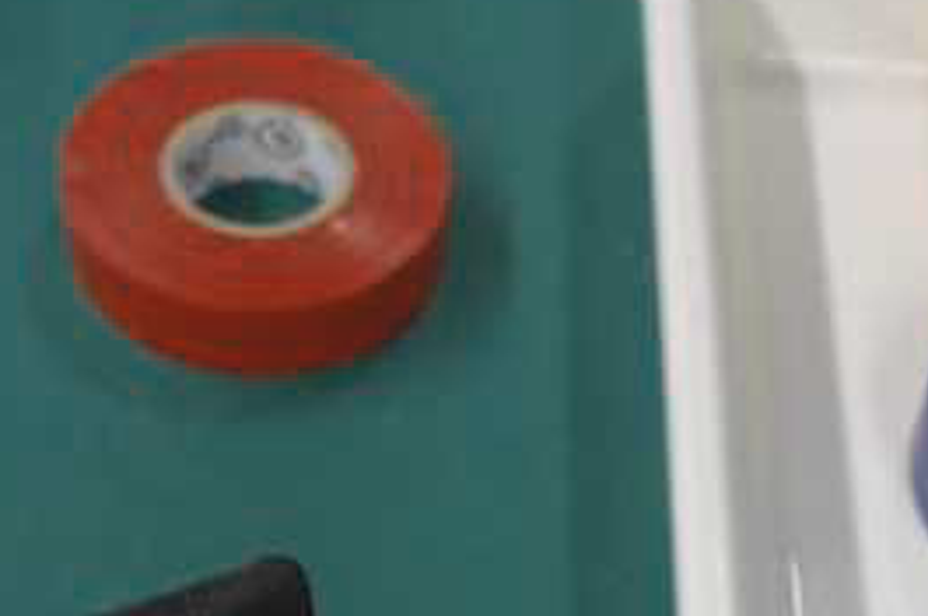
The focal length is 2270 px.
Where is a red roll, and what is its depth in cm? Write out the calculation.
Position in the image: (292, 295)
Endpoints: (64, 206), (446, 206)
Size in pixels = 446 - 64 = 382 px
Actual size ≈ 6.9 cm
Distance = focal length * actual size / size in pixels = 2270 * 6.9 / 382 = 41.0 cm
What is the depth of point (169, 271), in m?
0.405
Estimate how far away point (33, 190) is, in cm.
43.5
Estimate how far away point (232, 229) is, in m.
0.413
